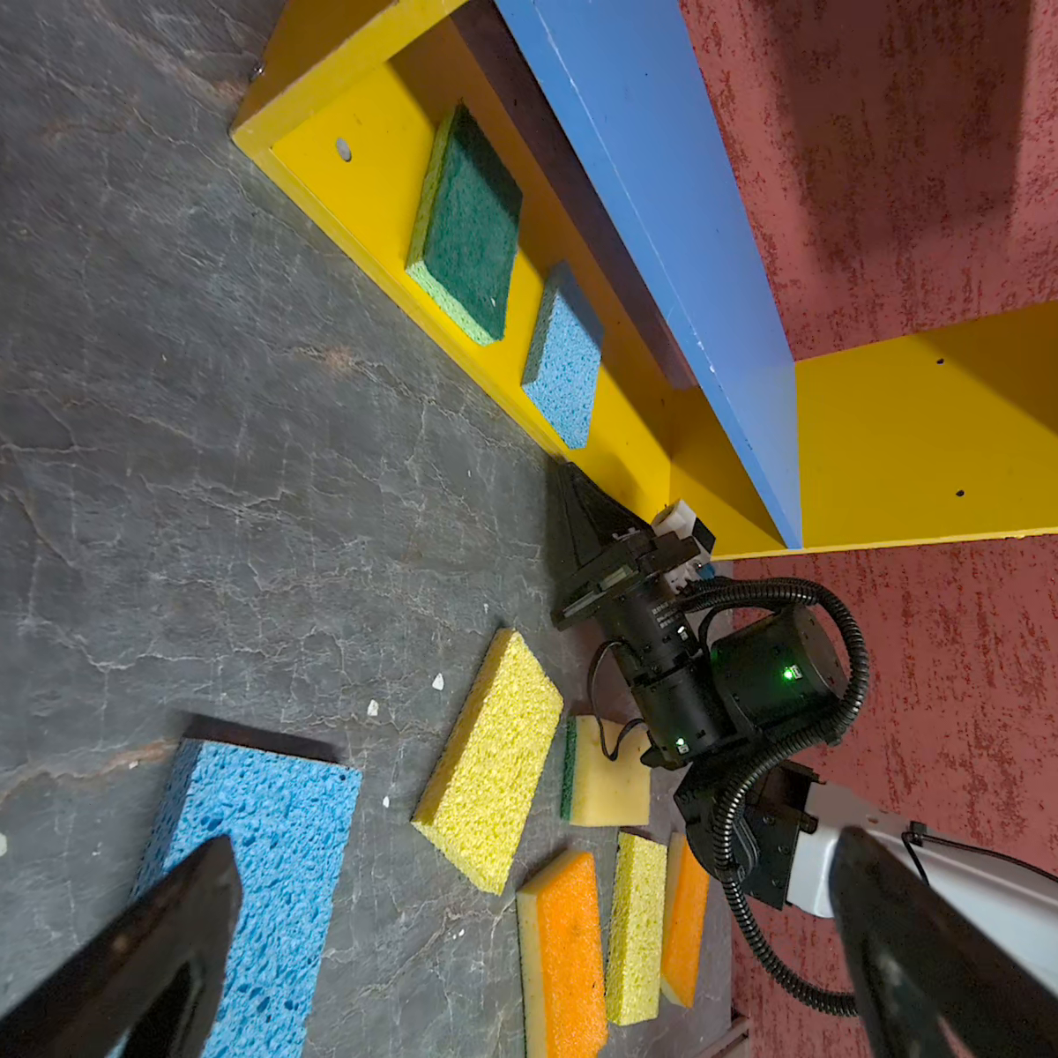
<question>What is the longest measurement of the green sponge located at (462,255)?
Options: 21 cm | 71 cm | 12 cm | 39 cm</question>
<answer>12 cm</answer>
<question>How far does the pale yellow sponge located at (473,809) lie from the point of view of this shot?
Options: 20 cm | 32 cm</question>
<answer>32 cm</answer>
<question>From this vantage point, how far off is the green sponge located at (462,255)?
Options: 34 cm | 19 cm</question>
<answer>34 cm</answer>
